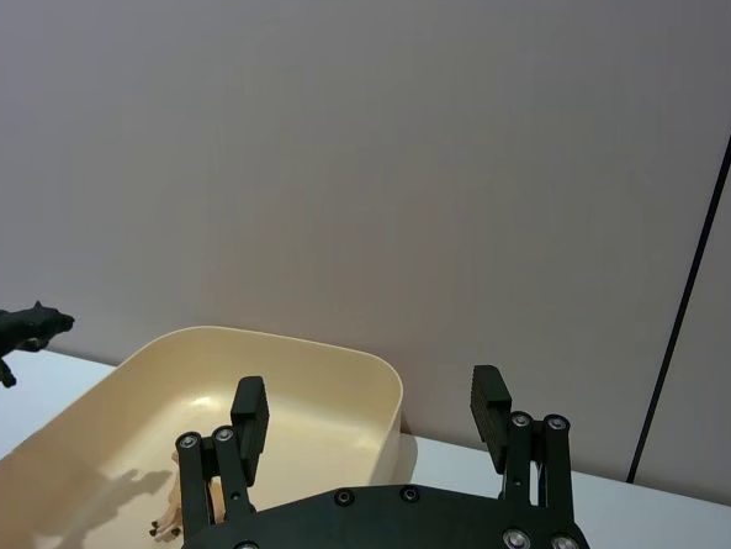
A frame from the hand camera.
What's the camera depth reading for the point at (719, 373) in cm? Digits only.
33.5
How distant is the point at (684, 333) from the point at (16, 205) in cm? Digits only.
60.3
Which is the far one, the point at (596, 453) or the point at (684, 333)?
point at (596, 453)
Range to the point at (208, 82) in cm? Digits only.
35.8
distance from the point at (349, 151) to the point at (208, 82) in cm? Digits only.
11.8
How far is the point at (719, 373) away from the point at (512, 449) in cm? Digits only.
27.8
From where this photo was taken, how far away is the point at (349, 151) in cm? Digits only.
34.9
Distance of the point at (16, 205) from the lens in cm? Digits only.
48.4
